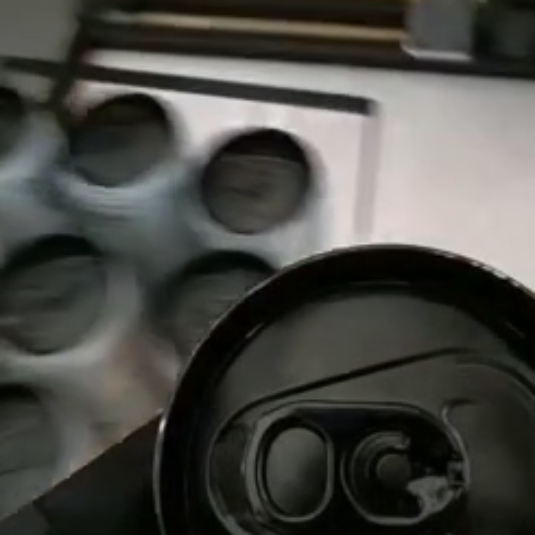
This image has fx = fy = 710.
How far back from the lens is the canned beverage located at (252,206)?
Estimated at 28.8 cm.

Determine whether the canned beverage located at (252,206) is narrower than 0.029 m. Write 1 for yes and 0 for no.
0

